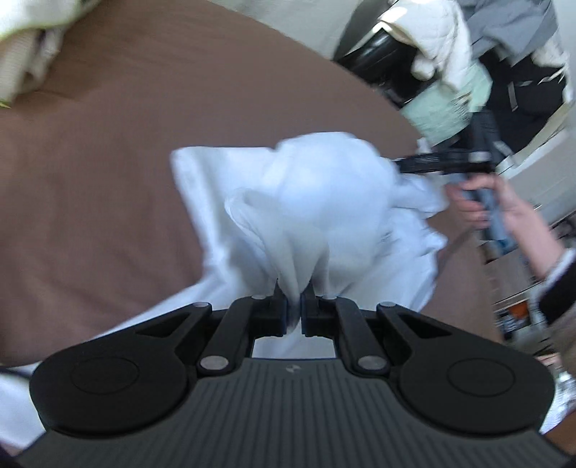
[request] Given 8 cm, is the point at <85, 153> nearer the camera than that?
A: No
B: Yes
[reply] A
[request] how far is it the point at <226, 40> to the point at <131, 299>
A: 93.3 cm
B: 60.9 cm
C: 39.8 cm
[reply] C
[request] Camera distance of the point at <385, 65>?
A: 91.3 cm
B: 382.3 cm
C: 147.1 cm
D: 237.2 cm
[reply] A
[request] closest to cam between the point at <509, 134> and the point at <266, 374>?
A: the point at <509, 134>
B: the point at <266, 374>
[reply] B
